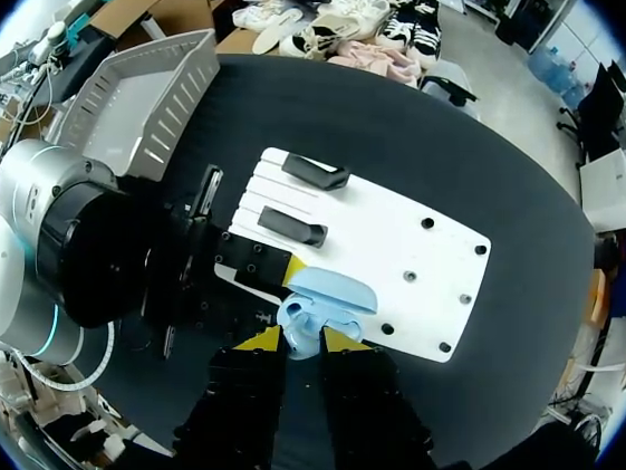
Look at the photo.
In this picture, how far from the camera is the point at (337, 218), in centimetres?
24.5 centimetres

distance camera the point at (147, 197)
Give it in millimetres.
273 millimetres

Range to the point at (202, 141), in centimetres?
27.7 centimetres

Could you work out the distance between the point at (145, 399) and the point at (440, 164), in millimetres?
557 millimetres

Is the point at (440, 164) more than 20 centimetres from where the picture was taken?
yes

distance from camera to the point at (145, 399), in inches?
9.4 inches

